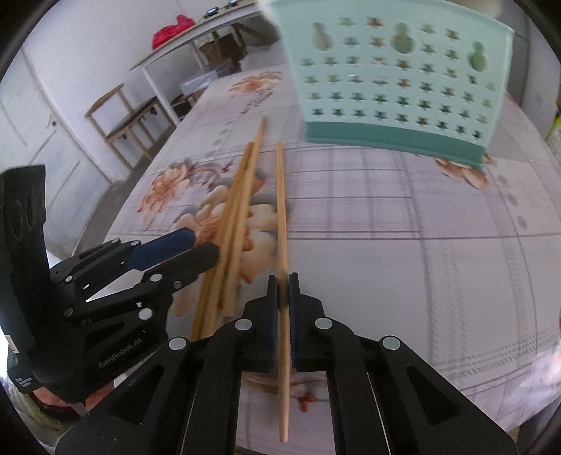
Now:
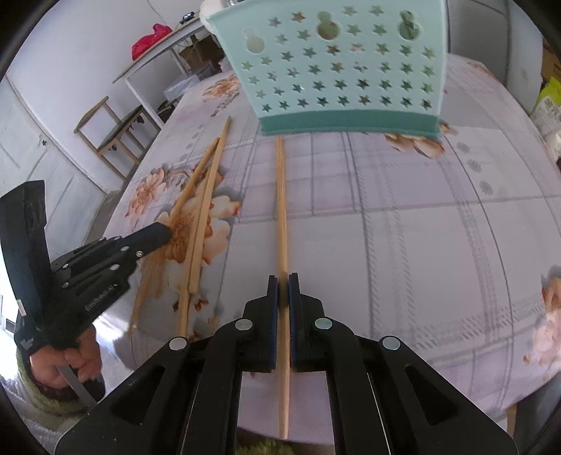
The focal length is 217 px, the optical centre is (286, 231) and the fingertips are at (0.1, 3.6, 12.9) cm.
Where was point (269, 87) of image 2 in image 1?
[326, 91]
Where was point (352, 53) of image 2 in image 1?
[421, 72]
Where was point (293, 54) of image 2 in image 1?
[361, 61]
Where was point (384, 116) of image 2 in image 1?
[437, 140]
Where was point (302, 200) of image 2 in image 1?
[358, 219]
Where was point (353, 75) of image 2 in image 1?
[417, 94]
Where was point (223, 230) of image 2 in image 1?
[266, 245]
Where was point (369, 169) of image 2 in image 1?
[424, 194]
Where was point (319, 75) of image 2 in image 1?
[383, 88]
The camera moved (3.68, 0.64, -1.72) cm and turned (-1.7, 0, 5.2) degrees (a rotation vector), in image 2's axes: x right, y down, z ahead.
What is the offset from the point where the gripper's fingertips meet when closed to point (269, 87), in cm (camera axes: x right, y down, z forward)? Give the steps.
In image 1: (326, 91)
Lens distortion: too large to triangulate
Estimated depth ≈ 16.1 cm
Right of the camera ≈ -1.5 cm
Down from the camera ≈ -12.8 cm
From the fingertips = (right, down, depth) - fingertips = (-1.5, -12.8, 16.1) - (0.1, 3.6, 12.9) = (-1.6, -16.4, 3.2) cm
Is that point where the fingertips would close? no
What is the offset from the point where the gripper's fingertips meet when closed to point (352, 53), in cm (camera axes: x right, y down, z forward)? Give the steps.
In image 1: (421, 72)
Lens distortion: too large to triangulate
Estimated depth ≈ 11.3 cm
Right of the camera ≈ 4.8 cm
Down from the camera ≈ -13.1 cm
From the fingertips = (right, down, depth) - fingertips = (4.8, -13.1, 11.3) - (0.1, 3.6, 12.9) = (4.7, -16.7, -1.6) cm
Is that point where the fingertips would close? no
